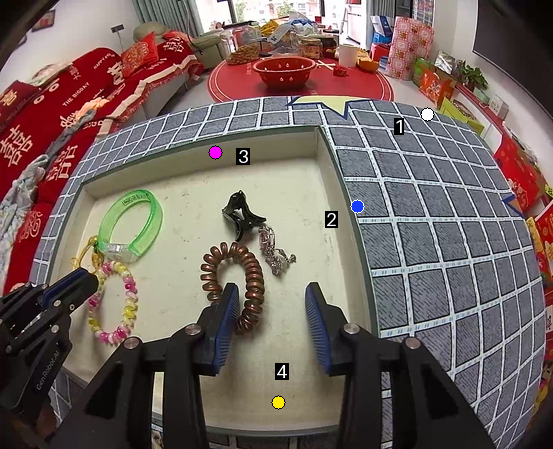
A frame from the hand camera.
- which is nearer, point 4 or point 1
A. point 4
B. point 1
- A
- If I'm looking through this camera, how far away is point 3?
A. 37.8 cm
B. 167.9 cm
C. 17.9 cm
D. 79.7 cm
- C
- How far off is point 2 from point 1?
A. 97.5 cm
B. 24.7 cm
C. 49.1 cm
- B
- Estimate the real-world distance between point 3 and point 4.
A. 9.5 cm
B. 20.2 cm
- B
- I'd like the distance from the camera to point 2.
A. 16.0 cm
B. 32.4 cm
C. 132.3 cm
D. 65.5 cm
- A
